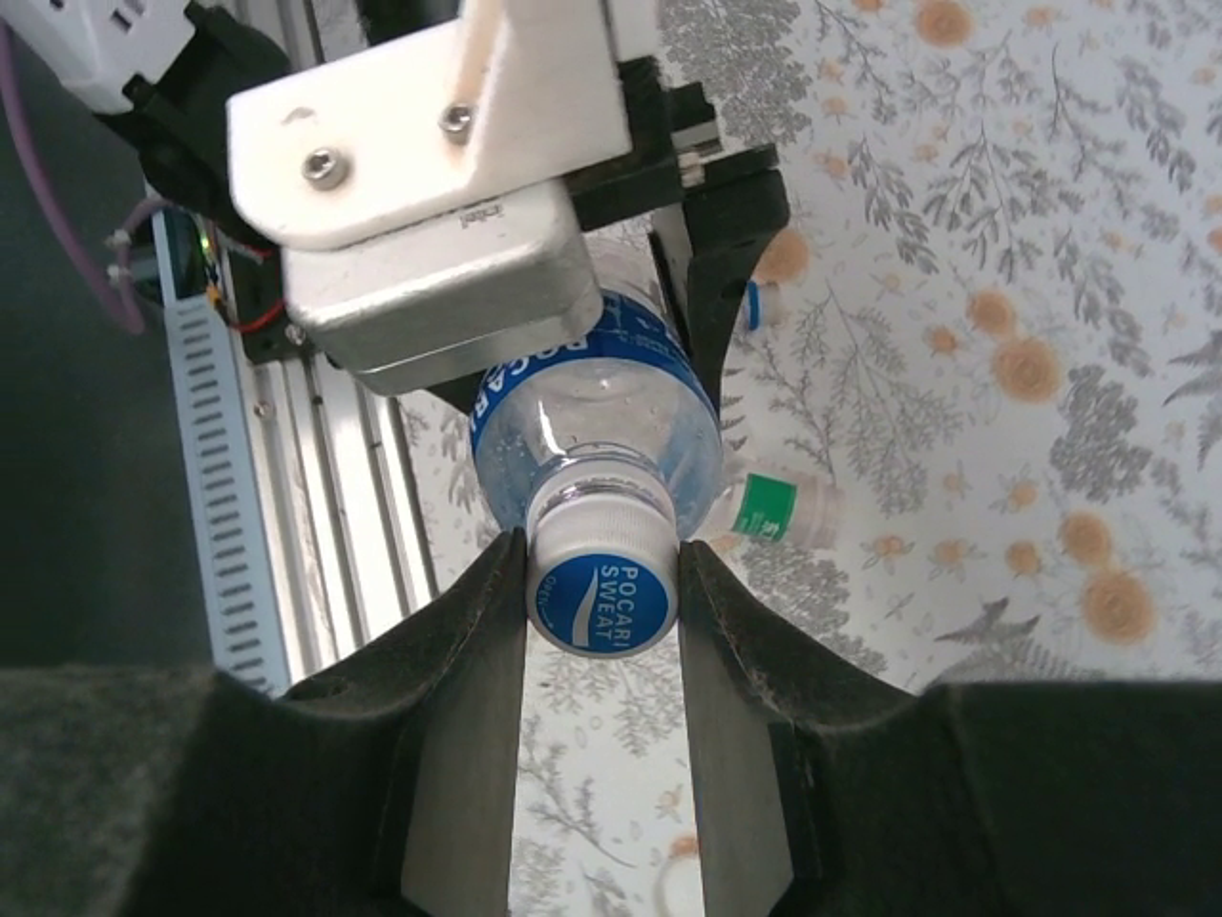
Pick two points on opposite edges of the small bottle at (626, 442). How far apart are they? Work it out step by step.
Real span ~ 6.0 cm
Endpoints: (487, 494), (714, 410)
Span in pixels = sqrt((714 - 487)**2 + (494 - 410)**2) = 242 px
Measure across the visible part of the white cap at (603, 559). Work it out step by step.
Real span ~ 3.9 cm
Endpoints: (603, 461), (603, 658)
Span in pixels = 658 - 461 = 197 px
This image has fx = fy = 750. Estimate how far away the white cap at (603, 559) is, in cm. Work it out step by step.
Distance from the camera = focal length * real span / span in pixels = 750 * 3.9 / 197 = 14.8 cm
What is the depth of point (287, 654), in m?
0.430
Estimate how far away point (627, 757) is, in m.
0.411
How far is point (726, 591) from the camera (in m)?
0.111
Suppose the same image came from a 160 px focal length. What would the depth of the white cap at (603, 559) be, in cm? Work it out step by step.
Distance from the camera = focal length * real span / span in pixels = 160 * 3.9 / 197 = 3.2 cm
